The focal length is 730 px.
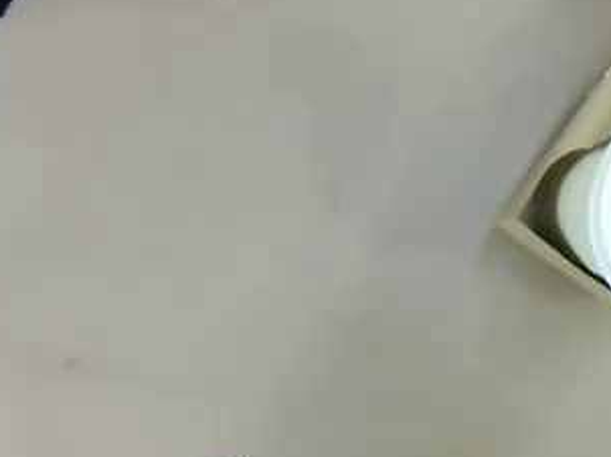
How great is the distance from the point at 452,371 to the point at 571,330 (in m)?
0.078

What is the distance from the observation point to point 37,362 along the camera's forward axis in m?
0.477

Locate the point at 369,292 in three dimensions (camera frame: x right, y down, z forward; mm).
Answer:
(38, 38, 442)

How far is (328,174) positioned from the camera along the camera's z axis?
1.468 feet

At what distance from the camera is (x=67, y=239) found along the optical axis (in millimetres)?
474

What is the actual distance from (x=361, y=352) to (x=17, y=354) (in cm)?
23.8

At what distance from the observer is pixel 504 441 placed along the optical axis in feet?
1.403

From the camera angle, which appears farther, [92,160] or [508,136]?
[92,160]

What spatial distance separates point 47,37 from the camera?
0.480m

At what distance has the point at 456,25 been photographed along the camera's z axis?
0.437 metres

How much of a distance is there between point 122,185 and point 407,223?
0.185 meters

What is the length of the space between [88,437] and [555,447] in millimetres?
308

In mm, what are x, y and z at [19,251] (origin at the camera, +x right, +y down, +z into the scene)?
(-198, 13, 480)

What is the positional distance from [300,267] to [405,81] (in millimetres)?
131

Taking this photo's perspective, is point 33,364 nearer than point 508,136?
No

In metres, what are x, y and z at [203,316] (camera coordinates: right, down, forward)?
(-0.065, 0.054, 0.458)

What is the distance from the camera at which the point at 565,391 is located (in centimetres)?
42.2

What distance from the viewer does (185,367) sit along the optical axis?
18.10 inches

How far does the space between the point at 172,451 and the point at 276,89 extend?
0.240 metres

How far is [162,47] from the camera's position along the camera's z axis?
1.529 ft
